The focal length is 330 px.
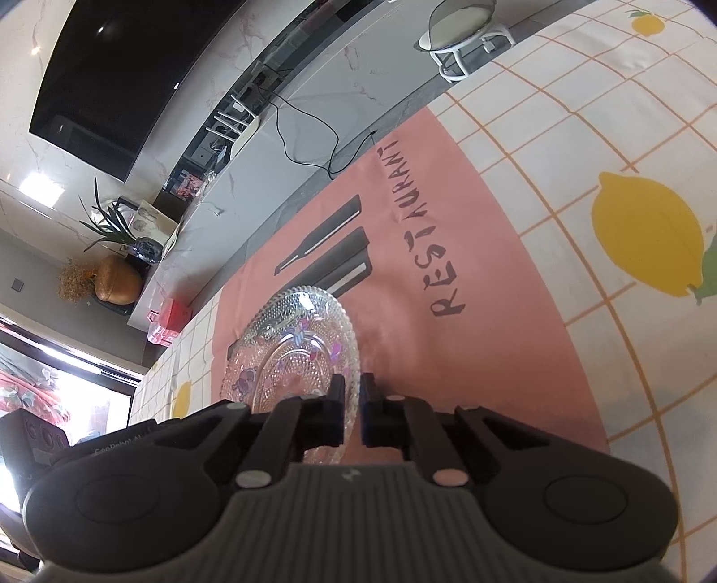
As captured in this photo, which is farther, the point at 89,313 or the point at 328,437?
the point at 89,313

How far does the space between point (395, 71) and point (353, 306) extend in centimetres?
112.5

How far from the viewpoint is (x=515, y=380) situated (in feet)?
0.387

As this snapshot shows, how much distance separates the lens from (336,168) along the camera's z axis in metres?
1.182

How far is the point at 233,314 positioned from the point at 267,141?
106.4 centimetres

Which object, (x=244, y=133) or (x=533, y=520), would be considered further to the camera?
(x=244, y=133)

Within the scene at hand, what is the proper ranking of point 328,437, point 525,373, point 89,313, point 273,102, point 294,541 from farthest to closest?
point 89,313 > point 273,102 > point 525,373 > point 328,437 > point 294,541

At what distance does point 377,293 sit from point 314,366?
0.175ft

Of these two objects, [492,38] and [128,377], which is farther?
[128,377]

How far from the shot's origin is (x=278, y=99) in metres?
1.079

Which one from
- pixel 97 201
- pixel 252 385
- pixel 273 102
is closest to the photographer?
pixel 252 385

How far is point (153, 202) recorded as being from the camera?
5.110 ft

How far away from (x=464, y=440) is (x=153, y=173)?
183.3cm

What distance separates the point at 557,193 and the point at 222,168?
141.6 centimetres

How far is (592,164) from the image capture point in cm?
11.9

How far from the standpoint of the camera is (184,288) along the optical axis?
69.04 inches

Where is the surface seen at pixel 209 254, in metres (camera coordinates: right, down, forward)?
(-0.722, -0.241, 1.585)

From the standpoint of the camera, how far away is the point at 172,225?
5.260 ft

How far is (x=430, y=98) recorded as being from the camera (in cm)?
94.4

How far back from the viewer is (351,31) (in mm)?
941

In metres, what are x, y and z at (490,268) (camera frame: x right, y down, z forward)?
(0.063, -0.016, 0.144)

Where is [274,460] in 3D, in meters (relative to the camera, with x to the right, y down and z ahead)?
(-0.016, 0.032, 0.061)

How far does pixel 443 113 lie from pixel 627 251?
168mm
